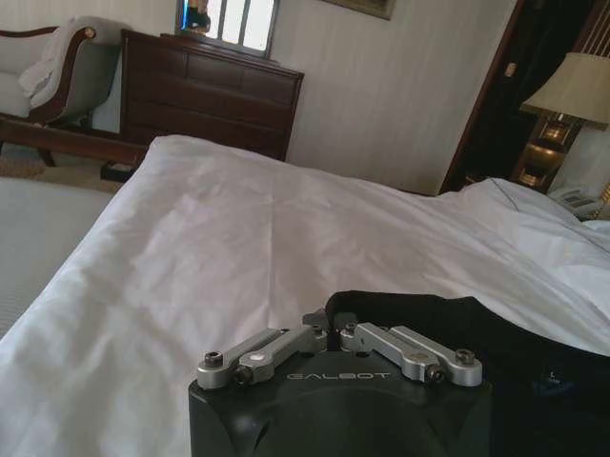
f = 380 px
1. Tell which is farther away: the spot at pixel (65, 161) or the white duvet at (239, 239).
The spot at pixel (65, 161)
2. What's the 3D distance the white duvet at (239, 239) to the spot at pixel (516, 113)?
10.4 ft
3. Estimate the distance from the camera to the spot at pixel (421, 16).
9.5 ft
